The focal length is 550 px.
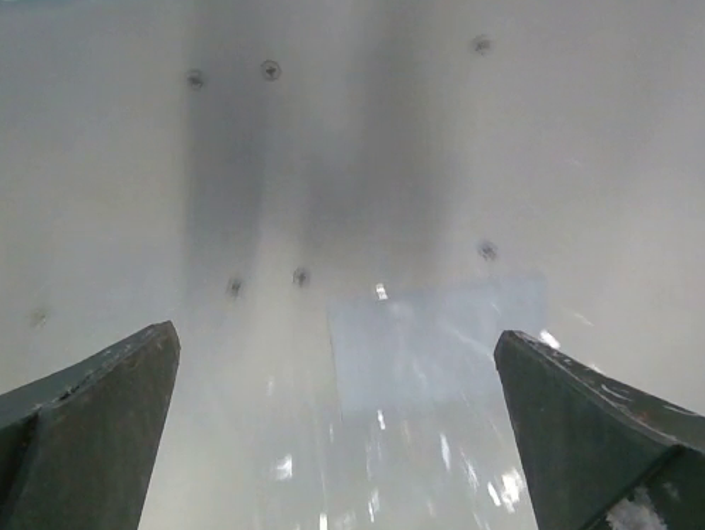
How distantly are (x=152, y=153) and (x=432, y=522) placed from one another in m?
0.19

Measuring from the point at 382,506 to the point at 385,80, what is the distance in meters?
0.17

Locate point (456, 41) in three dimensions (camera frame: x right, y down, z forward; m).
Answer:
(0.034, -0.072, 0.180)

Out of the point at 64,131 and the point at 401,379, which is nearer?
the point at 64,131

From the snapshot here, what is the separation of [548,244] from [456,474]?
0.338 feet

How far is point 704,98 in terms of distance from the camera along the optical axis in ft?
0.64

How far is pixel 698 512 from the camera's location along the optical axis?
0.07m

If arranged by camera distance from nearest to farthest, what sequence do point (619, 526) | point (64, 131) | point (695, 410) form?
point (619, 526), point (64, 131), point (695, 410)

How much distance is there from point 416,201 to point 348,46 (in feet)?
0.18

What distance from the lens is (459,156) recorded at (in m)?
0.19

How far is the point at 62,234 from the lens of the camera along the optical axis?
0.601 feet

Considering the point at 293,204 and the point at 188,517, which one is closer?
the point at 293,204

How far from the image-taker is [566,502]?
0.11 m

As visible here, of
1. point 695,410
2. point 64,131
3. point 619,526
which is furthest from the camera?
point 695,410

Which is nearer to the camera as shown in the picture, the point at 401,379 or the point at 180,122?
the point at 180,122

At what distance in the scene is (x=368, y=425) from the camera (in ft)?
0.72

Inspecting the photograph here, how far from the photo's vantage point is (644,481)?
8.0 centimetres

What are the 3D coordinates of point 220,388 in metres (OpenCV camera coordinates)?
(-0.050, 0.047, 0.207)

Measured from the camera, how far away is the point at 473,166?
0.19 m

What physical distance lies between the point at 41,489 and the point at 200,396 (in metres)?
0.13

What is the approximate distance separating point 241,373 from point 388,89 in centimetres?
11.4

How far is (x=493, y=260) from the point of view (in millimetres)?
204

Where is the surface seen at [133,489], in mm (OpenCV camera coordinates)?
(-47, 48, 116)
